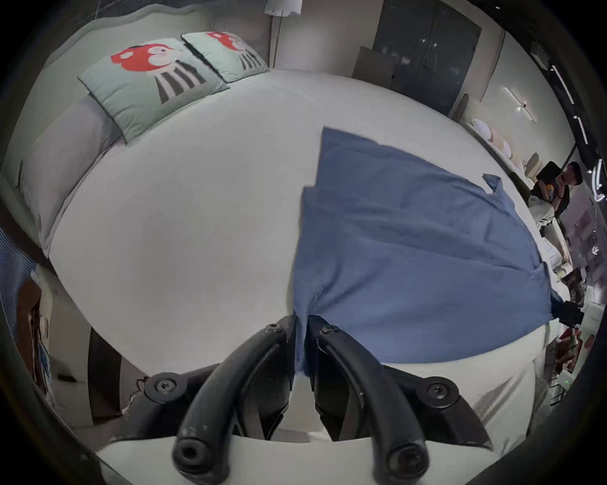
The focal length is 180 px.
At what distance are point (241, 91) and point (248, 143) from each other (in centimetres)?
40.4

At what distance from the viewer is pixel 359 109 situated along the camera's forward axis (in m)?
0.39

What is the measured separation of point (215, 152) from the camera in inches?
8.83

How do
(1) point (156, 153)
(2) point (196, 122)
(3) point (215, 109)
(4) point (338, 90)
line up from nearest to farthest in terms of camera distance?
(1) point (156, 153) < (2) point (196, 122) < (3) point (215, 109) < (4) point (338, 90)

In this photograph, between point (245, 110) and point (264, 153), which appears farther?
point (245, 110)

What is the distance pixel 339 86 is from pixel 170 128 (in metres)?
0.68

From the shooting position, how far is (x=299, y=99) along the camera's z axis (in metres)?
0.38

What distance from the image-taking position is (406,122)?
40.4cm

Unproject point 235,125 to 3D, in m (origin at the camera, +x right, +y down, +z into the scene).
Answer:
(-0.128, -0.217, 0.273)

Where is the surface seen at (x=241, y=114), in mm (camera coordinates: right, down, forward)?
(-132, -270, 303)

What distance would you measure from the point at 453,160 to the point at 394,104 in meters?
0.40

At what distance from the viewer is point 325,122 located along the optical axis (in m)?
0.30

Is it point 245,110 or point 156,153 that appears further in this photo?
point 245,110

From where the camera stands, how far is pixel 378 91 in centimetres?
68.5

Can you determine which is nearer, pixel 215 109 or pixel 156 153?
pixel 156 153

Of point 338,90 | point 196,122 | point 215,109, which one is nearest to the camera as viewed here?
point 196,122

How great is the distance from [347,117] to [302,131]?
0.15 metres

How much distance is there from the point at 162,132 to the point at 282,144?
295mm

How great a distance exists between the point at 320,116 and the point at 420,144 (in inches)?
9.49

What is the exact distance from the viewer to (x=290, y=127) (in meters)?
0.28

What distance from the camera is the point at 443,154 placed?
327mm

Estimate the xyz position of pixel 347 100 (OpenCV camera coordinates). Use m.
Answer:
(0.136, -0.440, 0.432)

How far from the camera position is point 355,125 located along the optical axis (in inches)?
12.43
